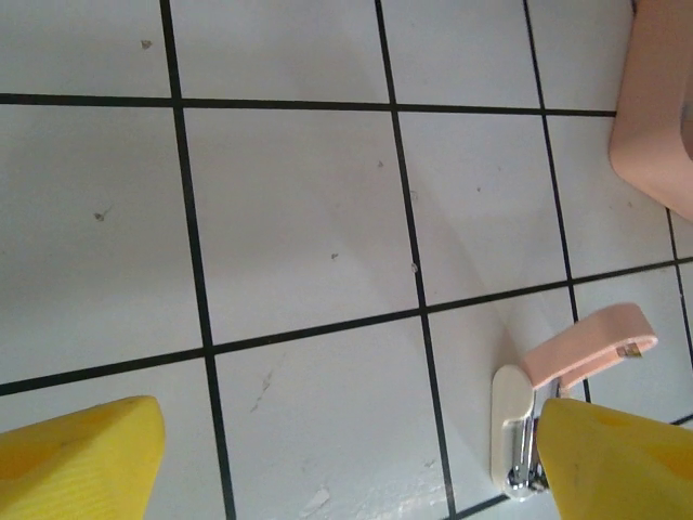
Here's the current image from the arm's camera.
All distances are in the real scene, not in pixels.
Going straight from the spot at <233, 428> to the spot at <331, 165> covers 12 centimetres.
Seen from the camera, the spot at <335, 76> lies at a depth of 20 centimetres.
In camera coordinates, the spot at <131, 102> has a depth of 16 centimetres.
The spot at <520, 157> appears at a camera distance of 24 centimetres.
